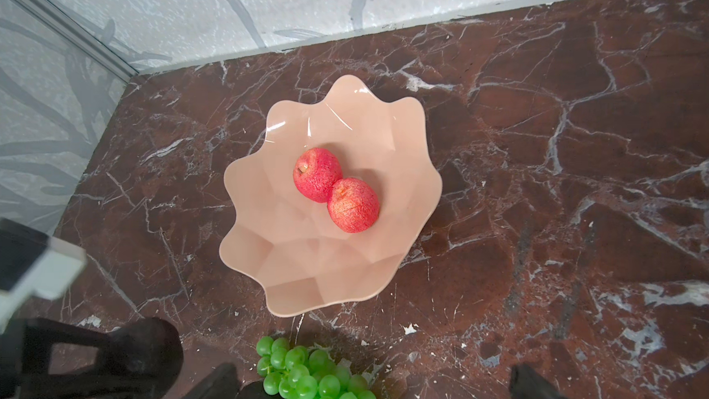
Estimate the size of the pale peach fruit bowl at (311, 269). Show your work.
Real size ~ 23.6 cm
Edges: (265, 293), (384, 102)
Size in the image = sqrt((384 - 265)**2 + (293 - 102)**2) = 225 px
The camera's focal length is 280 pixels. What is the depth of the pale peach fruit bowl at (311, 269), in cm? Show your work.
Distance = focal length * real size / size in the image = 280 * 23.6 / 225 = 29.4 cm
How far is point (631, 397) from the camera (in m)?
0.215
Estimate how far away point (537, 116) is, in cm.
31.0
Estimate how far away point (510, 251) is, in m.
0.275
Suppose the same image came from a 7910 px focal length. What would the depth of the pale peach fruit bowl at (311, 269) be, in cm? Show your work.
Distance = focal length * real size / size in the image = 7910 * 23.6 / 225 = 829.7 cm
